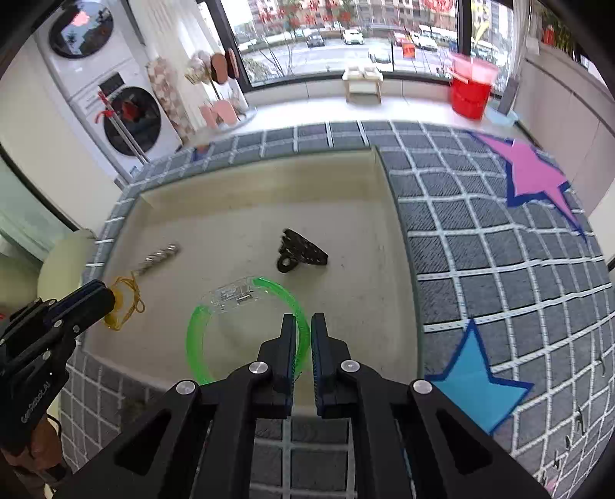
how far away is pixel x=236, y=195 from the camera in this shot
[A] 12.4 centimetres [B] 23.6 centimetres
=> B
how far away is the grey grid-patterned mat near x=500, y=269 from the camera in this shot
[A] 23.9 centimetres [B] 14.6 centimetres
=> B
how far away is pixel x=156, y=243 from the camera in this shot
[A] 81.2 centimetres [B] 43.3 centimetres [C] 23.1 centimetres
=> C
how far away is pixel x=303, y=441 from the camera in this shot
[A] 6.1 centimetres [B] 24.3 centimetres [C] 12.2 centimetres [D] 48.6 centimetres
=> C
how far away is pixel x=320, y=460 from the camera in this shot
[A] 11.3 centimetres [B] 1.2 centimetres [C] 5.3 centimetres [D] 2.5 centimetres
=> A
how far away is pixel x=481, y=319 from the camera in this shot
[A] 13.4 centimetres [B] 6.7 centimetres [C] 26.6 centimetres [D] 52.9 centimetres
=> A
Say whether pixel x=404, y=96 is located less than 200 centimetres from the camera that shot this.
[A] Yes [B] No
=> A
What distance is there between pixel x=236, y=195 and the grey grid-patterned mat near x=500, y=269?
[A] 18.4 centimetres [B] 12.8 centimetres [C] 26.4 centimetres
=> C
